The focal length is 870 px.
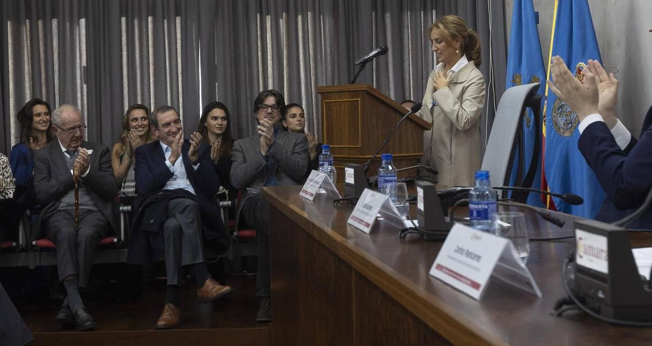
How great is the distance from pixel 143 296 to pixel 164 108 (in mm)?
1161

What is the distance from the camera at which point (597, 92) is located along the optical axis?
234cm

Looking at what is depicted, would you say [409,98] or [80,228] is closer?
[80,228]

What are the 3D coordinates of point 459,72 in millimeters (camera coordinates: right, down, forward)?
(618, -463, 4033)

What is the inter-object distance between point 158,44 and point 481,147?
2459 mm

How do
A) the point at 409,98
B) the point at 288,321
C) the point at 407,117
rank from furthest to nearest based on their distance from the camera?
the point at 409,98, the point at 407,117, the point at 288,321

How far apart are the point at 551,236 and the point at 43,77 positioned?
193 inches

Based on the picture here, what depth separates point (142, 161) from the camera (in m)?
4.80

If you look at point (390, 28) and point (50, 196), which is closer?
point (50, 196)

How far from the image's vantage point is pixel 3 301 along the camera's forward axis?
349 cm

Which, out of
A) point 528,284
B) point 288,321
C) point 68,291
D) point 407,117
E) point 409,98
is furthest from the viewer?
point 409,98

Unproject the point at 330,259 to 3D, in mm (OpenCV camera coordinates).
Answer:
(9, 198, 1970)

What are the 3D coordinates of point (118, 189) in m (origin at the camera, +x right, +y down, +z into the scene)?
(-1.21, 0.10, 5.00)

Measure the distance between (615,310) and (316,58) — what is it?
5246mm

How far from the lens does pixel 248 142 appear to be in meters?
4.94

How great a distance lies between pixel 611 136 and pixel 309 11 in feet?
13.7

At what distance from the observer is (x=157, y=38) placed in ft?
19.8

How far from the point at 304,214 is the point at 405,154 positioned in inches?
57.7

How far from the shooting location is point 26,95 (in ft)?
19.4

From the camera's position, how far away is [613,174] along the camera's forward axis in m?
2.09

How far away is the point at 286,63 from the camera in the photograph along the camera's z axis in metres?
6.12

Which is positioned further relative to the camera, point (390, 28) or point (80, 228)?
point (390, 28)

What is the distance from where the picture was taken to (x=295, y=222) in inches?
101
